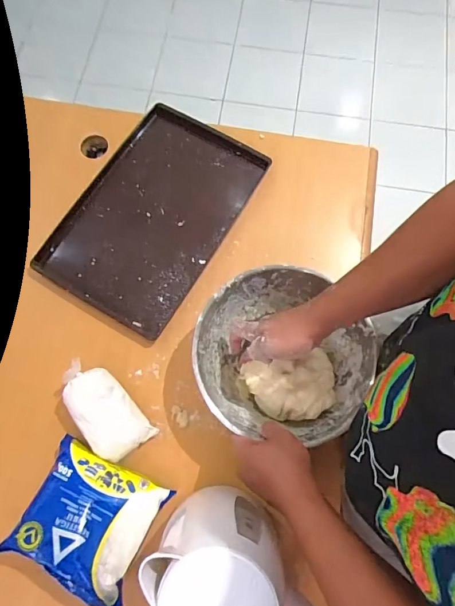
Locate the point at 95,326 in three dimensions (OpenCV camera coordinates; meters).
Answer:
(-0.206, 0.036, 0.636)

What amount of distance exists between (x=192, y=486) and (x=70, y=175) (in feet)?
1.754

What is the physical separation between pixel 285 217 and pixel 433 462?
0.480 m

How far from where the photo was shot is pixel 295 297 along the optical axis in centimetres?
61.5

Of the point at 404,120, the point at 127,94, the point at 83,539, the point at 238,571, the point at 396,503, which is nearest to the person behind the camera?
the point at 396,503

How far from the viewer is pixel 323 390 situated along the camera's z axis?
550 millimetres

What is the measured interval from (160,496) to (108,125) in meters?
0.615

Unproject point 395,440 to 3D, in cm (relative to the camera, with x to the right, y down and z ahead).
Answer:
(13.3, 10.9, 32.2)

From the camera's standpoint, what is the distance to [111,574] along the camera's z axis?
19.60 inches

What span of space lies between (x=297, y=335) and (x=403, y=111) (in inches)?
62.59

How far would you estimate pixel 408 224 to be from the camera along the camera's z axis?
39.0 centimetres

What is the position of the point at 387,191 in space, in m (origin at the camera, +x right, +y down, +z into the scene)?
(0.582, -0.406, 1.485)

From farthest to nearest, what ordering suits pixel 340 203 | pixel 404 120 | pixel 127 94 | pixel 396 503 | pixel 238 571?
pixel 404 120
pixel 127 94
pixel 340 203
pixel 238 571
pixel 396 503

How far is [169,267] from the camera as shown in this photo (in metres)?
0.653

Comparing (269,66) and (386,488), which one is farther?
(269,66)

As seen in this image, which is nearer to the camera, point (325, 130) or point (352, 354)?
point (352, 354)

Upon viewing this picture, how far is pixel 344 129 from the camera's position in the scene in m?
1.668

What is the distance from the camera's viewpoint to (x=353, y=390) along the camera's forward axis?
551 mm

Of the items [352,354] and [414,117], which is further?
[414,117]

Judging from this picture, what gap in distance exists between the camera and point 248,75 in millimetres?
1527

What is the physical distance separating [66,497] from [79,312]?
26.6cm

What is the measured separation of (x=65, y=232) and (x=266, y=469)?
0.478 meters

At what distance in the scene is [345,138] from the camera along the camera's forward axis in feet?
5.621
